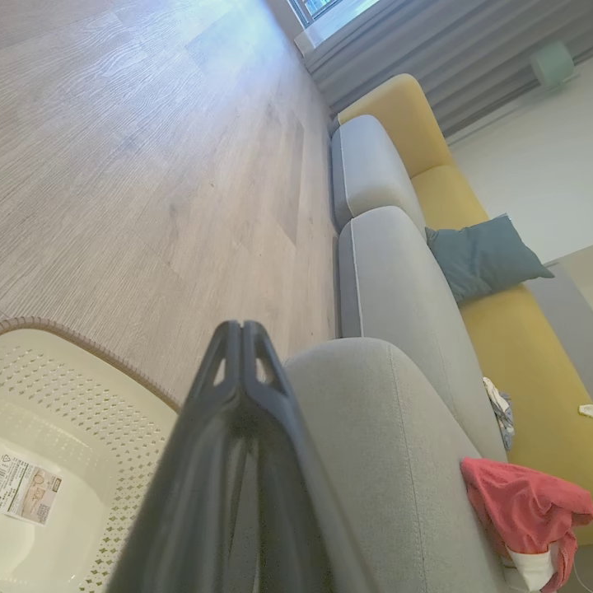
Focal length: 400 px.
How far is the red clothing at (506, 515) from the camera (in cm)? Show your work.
Physical size ≈ 17.2 cm
Endpoints: (469, 498), (576, 546)
Size in the image = √((576 − 469)² + (546 − 498)²) = 117 px
Depth = focal length × physical size / size in the image = 400 × 17.2 / 117 = 58.8 cm
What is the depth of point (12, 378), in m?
0.46
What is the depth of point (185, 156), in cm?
108.6
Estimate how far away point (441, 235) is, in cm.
199.2
